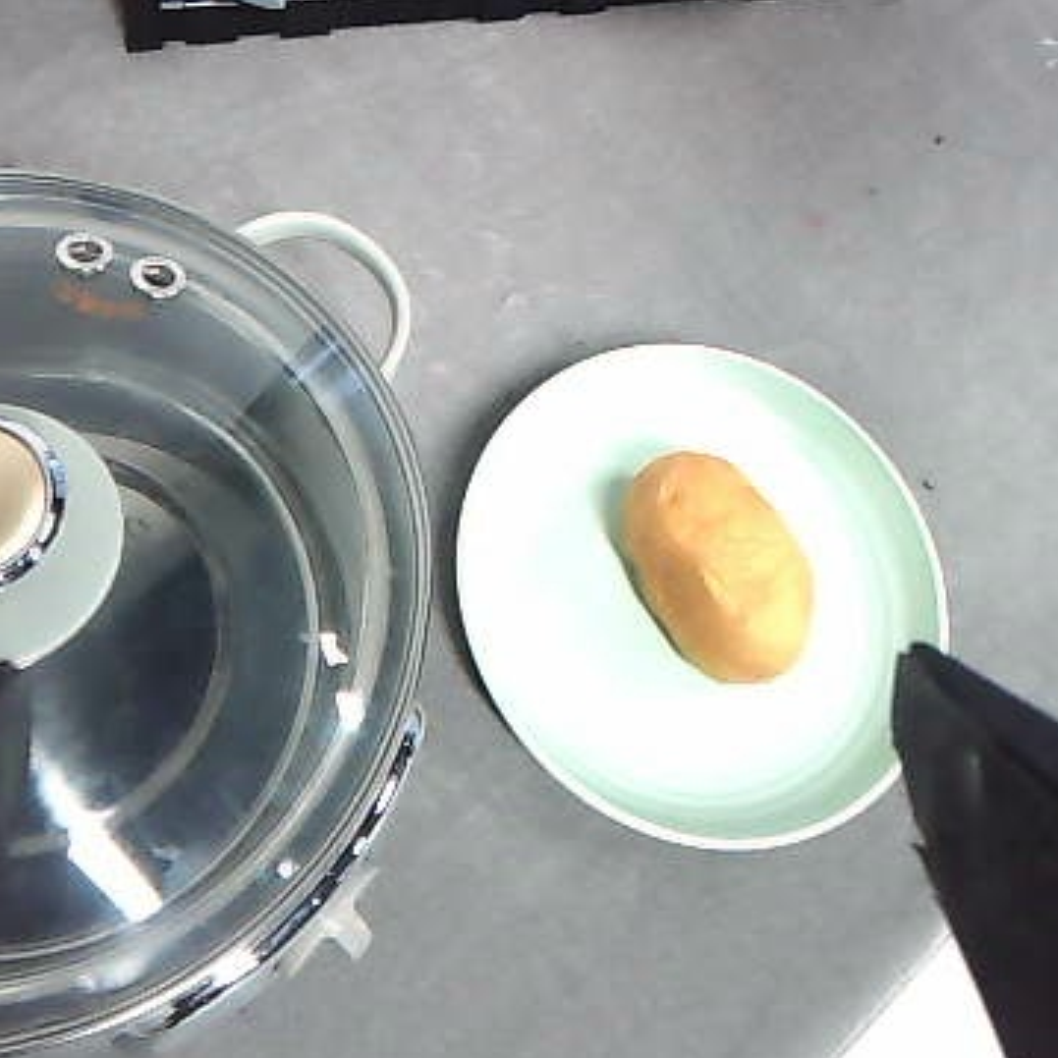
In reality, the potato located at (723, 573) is 0.06 meters wide.
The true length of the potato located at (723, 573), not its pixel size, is 0.09 meters.
